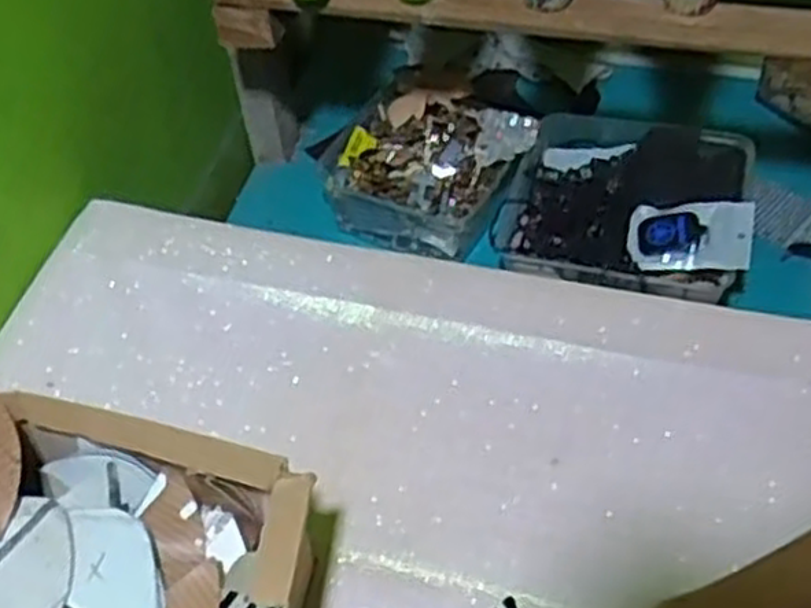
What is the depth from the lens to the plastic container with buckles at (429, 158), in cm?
91.0
